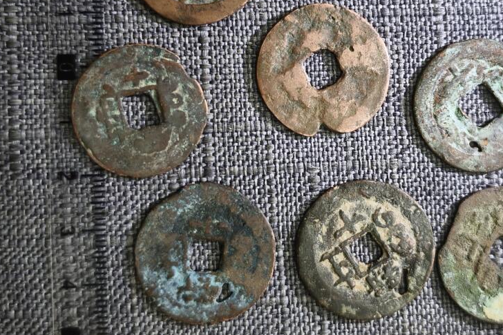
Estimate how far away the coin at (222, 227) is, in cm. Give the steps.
Opposite edges: (202, 182), (202, 324)
Physical size ≈ 2.6 cm
Apparent size = 324 − 182 = 142 px
Focal length ≈ 640 px
Distance = focal length × physical size / apparent size = 640 × 2.6 / 142 = 11.7 cm
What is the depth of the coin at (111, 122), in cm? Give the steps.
Opposite edges: (70, 108), (207, 108)
Physical size ≈ 2.5 cm
Apparent size = 207 − 70 = 137 px
Distance = focal length × physical size / apparent size = 640 × 2.5 / 137 = 11.7 cm
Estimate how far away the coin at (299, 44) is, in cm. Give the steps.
Opposite edges: (256, 69), (389, 69)
Physical size ≈ 2.5 cm
Apparent size = 389 − 256 = 133 px
Distance = focal length × physical size / apparent size = 640 × 2.5 / 133 = 12.0 cm
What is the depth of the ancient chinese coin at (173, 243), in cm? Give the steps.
Opposite edges: (204, 182), (204, 324)
Physical size ≈ 2.6 cm
Apparent size = 324 − 182 = 142 px
Distance = focal length × physical size / apparent size = 640 × 2.6 / 142 = 11.7 cm
